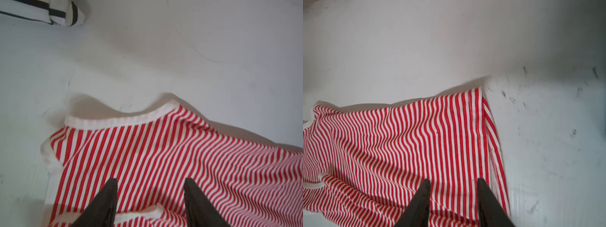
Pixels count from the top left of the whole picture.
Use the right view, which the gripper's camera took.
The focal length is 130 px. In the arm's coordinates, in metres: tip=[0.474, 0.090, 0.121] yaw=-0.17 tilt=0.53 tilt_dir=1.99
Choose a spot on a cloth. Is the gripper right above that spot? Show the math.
Cloth: pixel (404, 140)
Where the gripper would land: (472, 145)
Error right in the image ≈ -0.123 m
Error up in the image ≈ -0.002 m
Image right, in the arm's axes = (cos(yaw), sin(yaw)) = (cos(-0.17), sin(-0.17)) = (0.986, -0.169)
Image up, in the arm's axes = (-sin(yaw), cos(yaw)) = (0.169, 0.986)
Move = error right * image right + error up * image up = -0.123 * (0.986, -0.169) + (-0.002) * (0.169, 0.986) = (-0.122, 0.019) m
New position = tip + move = (0.474, 0.090) + (-0.122, 0.019) = (0.352, 0.109) m
Distance to move = sqrt((-0.122)^2 + 0.019^2) = 0.123 m
Lined up (within 0.02 m)? 0.123 >= 0.02, so no
